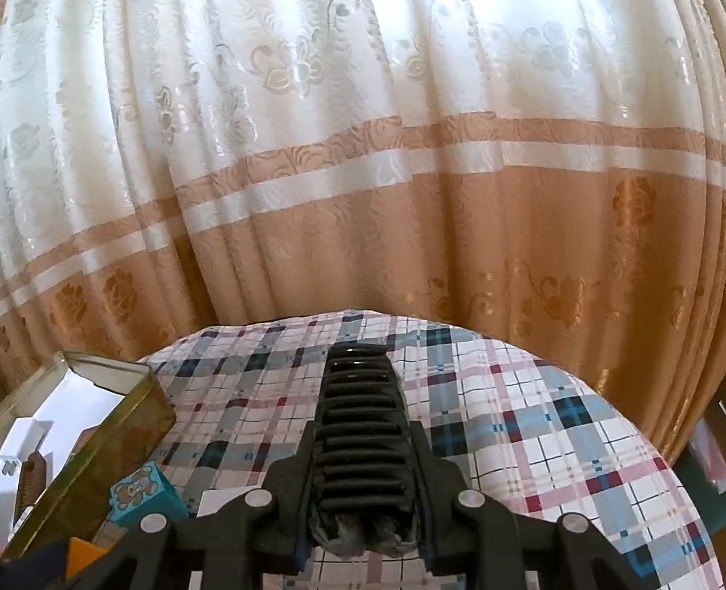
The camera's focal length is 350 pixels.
### Figure out whether the spot at pixel <438, 128> or the spot at pixel <100, 310> is nearer the camera.
The spot at pixel <438, 128>

### What distance is the spot at pixel <489, 154> from the camera at?
32.9 cm

### how far away is the spot at pixel <283, 211> from the camera in this shot
36.7 cm

### Is it the case that the spot at pixel <298, 269> lies farther from the camera than the spot at pixel <75, 338>? Reply YES or NO.
NO

### Depth of the spot at pixel <637, 271> from the viewer?
43.2 cm

